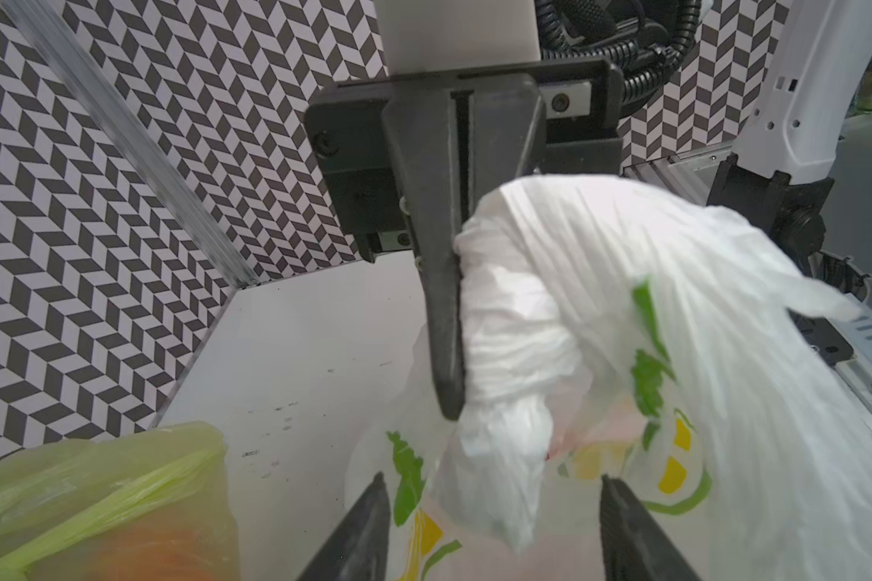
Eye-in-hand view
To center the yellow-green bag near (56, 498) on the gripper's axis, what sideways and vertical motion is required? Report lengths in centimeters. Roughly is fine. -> Shift 27 cm to the left and 16 cm down.
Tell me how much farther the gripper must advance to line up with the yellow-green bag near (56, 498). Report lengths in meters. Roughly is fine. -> Roughly 0.11 m ahead of the tips.
